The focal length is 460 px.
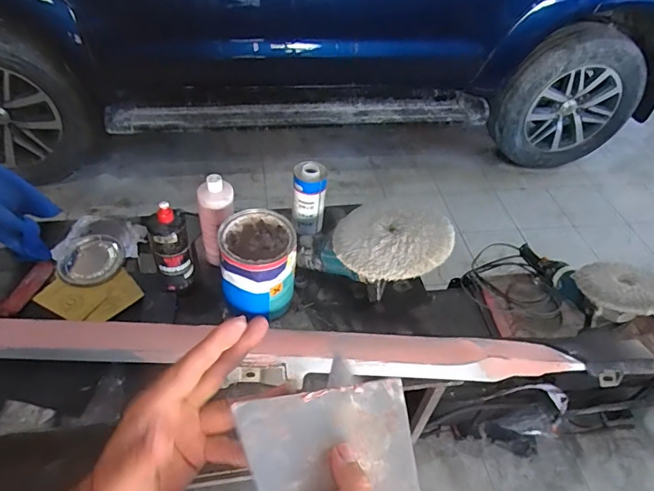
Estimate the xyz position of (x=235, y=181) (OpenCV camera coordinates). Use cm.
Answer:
(-51.6, -36.3, 258.4)

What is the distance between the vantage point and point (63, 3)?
201.3cm

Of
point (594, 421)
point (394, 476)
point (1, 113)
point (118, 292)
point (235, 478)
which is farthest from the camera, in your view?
point (1, 113)

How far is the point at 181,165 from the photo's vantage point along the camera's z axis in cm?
251.3

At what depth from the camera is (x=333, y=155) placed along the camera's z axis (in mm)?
2658

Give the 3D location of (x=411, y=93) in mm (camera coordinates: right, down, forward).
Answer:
(456, -817, 2490)

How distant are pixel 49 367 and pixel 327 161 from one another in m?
1.89

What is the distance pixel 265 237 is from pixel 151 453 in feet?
2.69

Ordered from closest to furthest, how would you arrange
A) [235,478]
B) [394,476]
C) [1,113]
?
[394,476] < [235,478] < [1,113]

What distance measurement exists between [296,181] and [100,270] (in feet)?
1.76

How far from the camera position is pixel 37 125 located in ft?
7.21

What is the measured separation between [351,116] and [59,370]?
1879 millimetres

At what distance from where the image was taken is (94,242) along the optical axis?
1202 mm

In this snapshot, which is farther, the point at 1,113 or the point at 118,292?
the point at 1,113

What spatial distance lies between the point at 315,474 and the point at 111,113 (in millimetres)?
2235

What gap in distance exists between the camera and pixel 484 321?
143.0 cm

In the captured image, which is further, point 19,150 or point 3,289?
point 19,150

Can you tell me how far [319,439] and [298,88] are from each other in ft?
6.85

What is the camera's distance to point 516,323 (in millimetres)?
1415

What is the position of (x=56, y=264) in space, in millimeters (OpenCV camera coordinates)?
(-677, 48, 1145)

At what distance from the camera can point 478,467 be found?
1.51m

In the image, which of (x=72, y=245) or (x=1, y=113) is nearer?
(x=72, y=245)

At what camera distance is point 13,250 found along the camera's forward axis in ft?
3.74
